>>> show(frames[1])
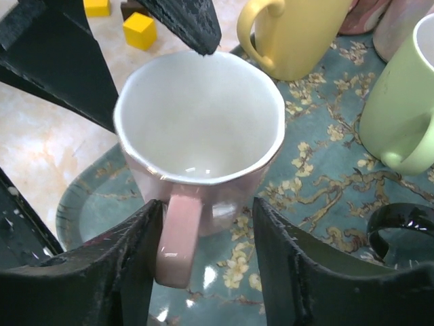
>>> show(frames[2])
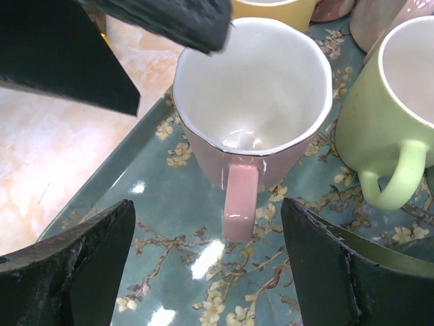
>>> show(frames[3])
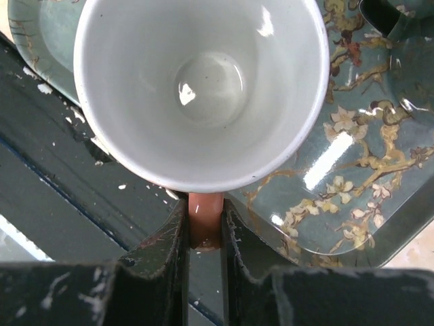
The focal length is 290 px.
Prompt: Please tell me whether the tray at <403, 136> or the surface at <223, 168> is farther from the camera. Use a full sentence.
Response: Of the tray at <403, 136> and the surface at <223, 168>, the camera is farther from the tray at <403, 136>.

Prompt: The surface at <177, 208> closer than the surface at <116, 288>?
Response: no

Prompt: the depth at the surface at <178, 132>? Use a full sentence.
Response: The range from the camera to the surface at <178, 132> is 12.5 centimetres.

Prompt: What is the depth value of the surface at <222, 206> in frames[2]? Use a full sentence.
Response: The image puts the surface at <222, 206> in frames[2] at a depth of 24.1 centimetres.

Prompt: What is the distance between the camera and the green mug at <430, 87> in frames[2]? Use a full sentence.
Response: The distance from the camera to the green mug at <430, 87> in frames[2] is 21.2 centimetres.

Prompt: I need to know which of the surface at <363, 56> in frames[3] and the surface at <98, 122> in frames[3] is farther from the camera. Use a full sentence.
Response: When the surface at <363, 56> in frames[3] and the surface at <98, 122> in frames[3] are compared by camera distance, the farther is the surface at <363, 56> in frames[3].

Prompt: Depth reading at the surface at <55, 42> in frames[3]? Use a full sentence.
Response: Looking through the camera, the surface at <55, 42> in frames[3] is about 21.0 centimetres away.

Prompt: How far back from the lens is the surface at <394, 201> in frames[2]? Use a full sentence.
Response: The surface at <394, 201> in frames[2] is at a depth of 16.1 centimetres.

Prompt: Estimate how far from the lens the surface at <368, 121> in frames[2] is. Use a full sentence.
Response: The distance between the lens and the surface at <368, 121> in frames[2] is 18.2 centimetres.

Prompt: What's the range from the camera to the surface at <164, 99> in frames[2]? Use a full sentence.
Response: The z-distance from the camera to the surface at <164, 99> in frames[2] is 26.4 centimetres.

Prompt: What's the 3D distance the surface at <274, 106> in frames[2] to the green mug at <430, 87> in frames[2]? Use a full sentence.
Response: The segment joining the surface at <274, 106> in frames[2] and the green mug at <430, 87> in frames[2] has a length of 11.5 centimetres.

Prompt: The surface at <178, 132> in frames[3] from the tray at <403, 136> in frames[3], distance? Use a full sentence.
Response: The real-world distance between the surface at <178, 132> in frames[3] and the tray at <403, 136> in frames[3] is approximately 14.7 centimetres.

